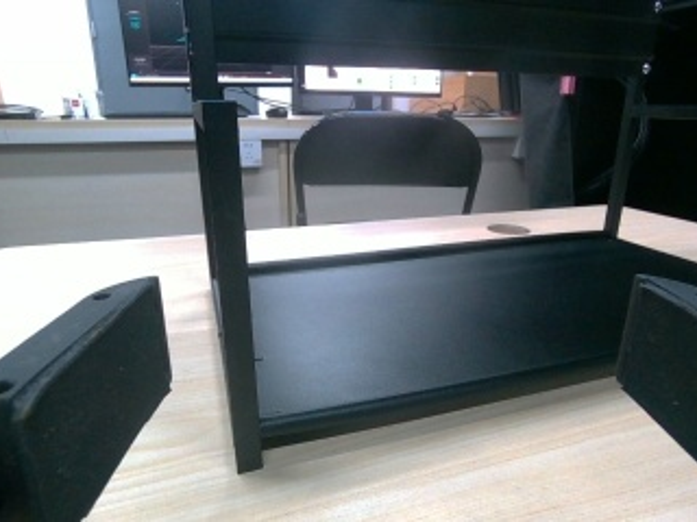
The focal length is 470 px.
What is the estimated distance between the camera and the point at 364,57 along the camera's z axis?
334mm

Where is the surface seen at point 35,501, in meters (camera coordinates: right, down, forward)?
(-0.040, 0.031, 0.060)

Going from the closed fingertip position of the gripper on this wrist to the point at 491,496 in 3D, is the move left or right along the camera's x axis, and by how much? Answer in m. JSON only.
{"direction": "right", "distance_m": 0.046}

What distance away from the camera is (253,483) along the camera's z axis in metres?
0.189

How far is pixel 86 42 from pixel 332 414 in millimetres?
4367

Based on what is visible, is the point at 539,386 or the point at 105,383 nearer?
the point at 105,383

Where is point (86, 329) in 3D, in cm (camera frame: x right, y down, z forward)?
(-4.2, 1.1, 7.4)

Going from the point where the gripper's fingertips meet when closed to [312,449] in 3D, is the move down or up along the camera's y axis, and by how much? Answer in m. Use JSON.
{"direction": "down", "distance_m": 0.077}

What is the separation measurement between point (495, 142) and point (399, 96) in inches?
17.33

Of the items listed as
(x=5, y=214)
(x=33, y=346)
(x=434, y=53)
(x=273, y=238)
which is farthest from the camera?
(x=5, y=214)

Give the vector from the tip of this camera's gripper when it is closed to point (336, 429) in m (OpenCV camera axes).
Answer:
(-0.015, 0.071, 0.103)

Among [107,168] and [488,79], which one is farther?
[488,79]

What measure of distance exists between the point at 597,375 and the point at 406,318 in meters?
0.113

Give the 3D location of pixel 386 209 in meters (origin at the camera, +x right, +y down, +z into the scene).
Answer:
(0.135, -0.183, 1.690)

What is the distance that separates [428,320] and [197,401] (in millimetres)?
146

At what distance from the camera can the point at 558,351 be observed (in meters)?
0.268

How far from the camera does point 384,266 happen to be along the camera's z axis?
0.404 metres

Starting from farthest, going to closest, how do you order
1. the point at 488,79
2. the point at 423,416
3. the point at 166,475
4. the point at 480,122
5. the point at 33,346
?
the point at 488,79, the point at 480,122, the point at 423,416, the point at 166,475, the point at 33,346

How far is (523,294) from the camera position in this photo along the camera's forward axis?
347 mm

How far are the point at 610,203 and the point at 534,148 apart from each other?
3.868 ft

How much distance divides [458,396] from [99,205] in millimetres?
1468

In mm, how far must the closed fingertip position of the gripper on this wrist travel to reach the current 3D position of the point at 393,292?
235

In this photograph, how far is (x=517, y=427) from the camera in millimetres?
223

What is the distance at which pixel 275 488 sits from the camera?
18.7cm

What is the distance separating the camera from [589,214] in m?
0.666

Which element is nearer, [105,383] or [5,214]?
[105,383]

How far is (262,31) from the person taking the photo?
306 millimetres
